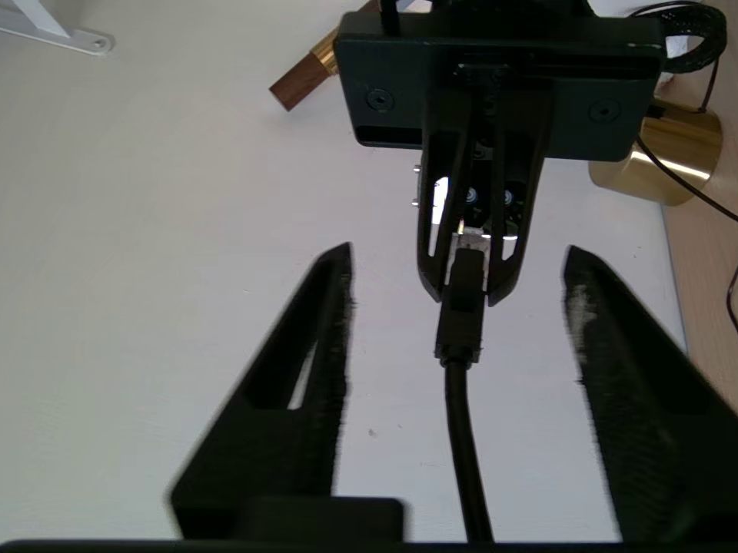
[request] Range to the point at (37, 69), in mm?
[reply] Looks like 641 mm.
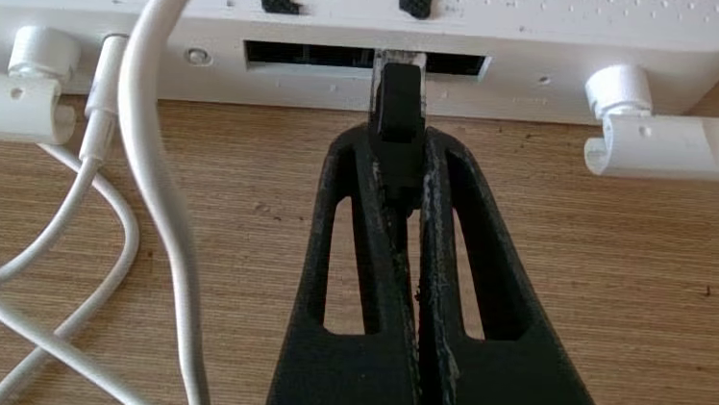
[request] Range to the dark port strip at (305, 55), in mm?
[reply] Looks like 146 mm.
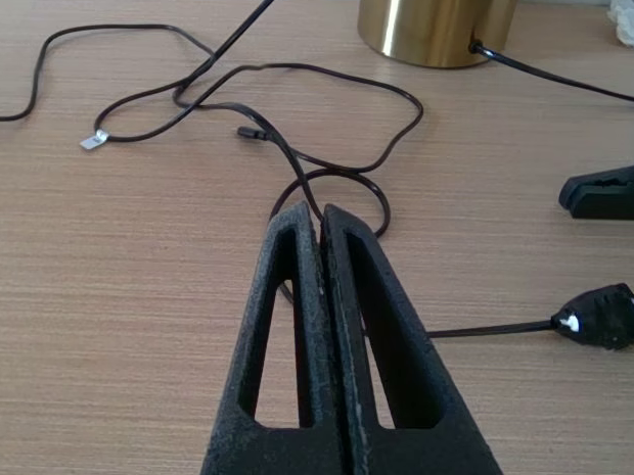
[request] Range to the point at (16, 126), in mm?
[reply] Looks like 435 mm.
